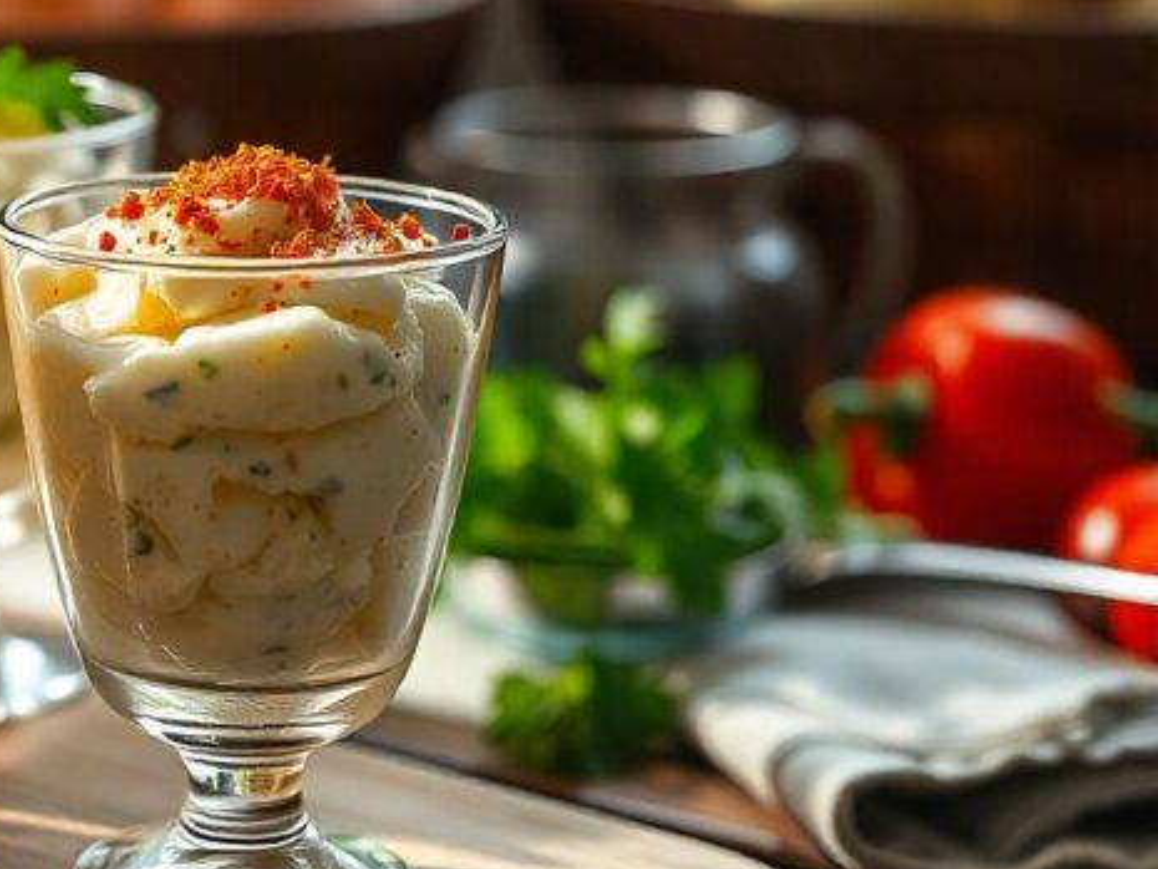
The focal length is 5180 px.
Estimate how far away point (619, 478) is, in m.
1.044
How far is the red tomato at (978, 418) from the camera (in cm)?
111.2
